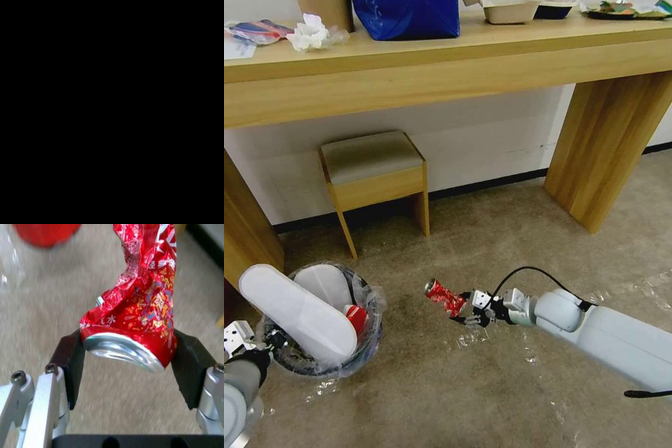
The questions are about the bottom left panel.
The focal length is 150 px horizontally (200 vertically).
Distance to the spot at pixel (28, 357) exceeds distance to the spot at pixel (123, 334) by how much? ~24.1 cm
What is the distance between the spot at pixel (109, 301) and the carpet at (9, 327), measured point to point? ~34.1 cm
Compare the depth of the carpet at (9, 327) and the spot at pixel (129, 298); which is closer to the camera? The spot at pixel (129, 298)
